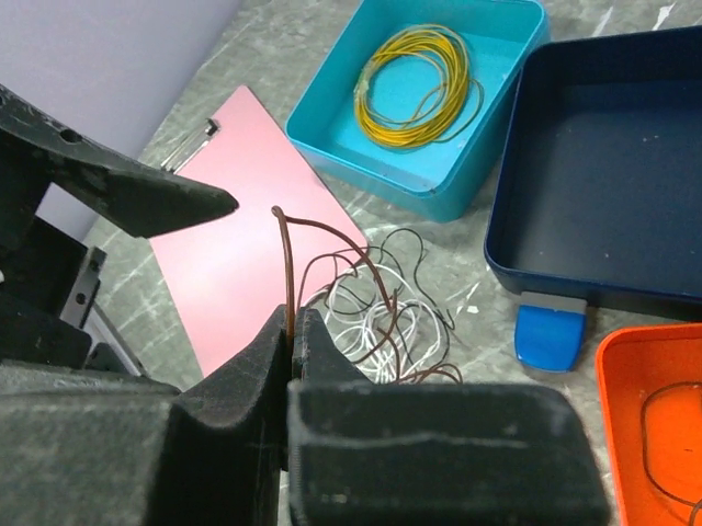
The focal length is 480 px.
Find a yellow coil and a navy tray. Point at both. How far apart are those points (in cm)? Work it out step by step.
Yellow coil: at (430, 43), depth ≈ 46.5 cm
Navy tray: at (633, 214), depth ≈ 34.1 cm
Offset across the image ≈ 21.5 cm
Depth offset = 46.5 - 34.1 = 12.4 cm
Total distance = sqrt(offset across the image^2 + depth offset^2) = sqrt(21.5^2 + 12.4^2) = 24.8 cm
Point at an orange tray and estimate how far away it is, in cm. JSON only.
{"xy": [649, 356], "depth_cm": 30.9}
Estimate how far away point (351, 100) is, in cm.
50.6
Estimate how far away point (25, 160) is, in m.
0.216
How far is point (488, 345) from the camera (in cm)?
36.3
